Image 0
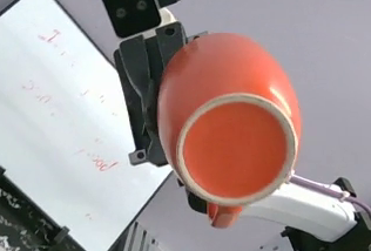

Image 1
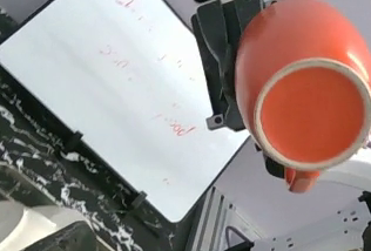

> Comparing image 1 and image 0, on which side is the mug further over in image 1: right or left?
right
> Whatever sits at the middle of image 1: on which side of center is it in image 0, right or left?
left
